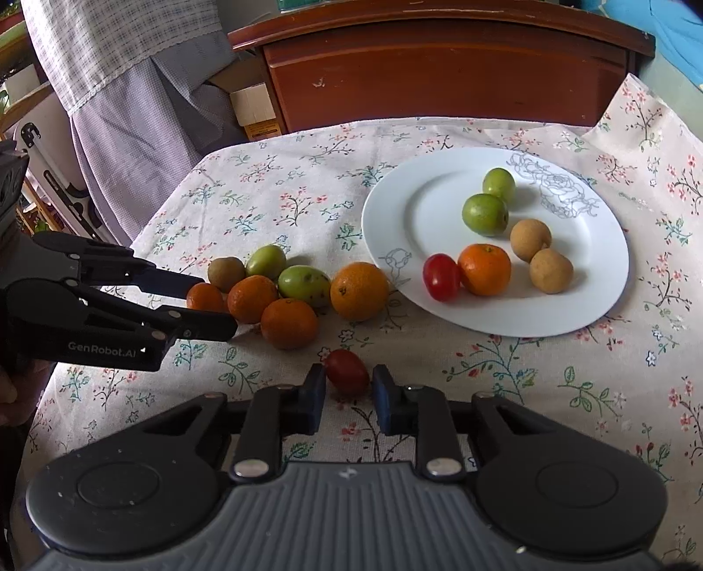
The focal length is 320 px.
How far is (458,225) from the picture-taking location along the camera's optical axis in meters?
0.224

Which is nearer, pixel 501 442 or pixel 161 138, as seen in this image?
pixel 501 442

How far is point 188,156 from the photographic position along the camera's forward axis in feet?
1.621

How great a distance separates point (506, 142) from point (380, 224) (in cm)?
20.1

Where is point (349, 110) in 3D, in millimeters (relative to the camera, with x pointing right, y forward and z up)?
(4, 350, 223)

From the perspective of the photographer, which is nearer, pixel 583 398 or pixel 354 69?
pixel 583 398

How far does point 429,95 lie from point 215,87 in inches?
15.59

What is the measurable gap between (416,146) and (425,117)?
61 millimetres

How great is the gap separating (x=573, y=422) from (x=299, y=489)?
5.87 inches

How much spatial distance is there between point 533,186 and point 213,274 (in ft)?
0.883

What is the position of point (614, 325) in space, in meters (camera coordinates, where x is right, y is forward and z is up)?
(0.164, 0.150, -0.018)

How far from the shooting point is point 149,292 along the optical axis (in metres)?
0.201

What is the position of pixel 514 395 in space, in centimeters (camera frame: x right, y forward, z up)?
(8.6, 14.7, -5.1)

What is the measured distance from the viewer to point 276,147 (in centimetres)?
37.7

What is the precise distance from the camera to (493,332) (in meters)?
0.159

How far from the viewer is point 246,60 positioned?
1.909 feet

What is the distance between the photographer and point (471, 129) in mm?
317

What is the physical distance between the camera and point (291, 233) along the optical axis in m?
0.264

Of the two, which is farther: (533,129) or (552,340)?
(533,129)

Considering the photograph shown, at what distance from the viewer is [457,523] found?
0.136 feet

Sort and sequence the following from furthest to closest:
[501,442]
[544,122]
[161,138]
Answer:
[161,138] > [544,122] > [501,442]

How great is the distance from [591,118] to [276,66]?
38.2 cm

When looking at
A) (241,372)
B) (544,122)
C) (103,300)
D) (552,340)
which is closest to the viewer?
(103,300)
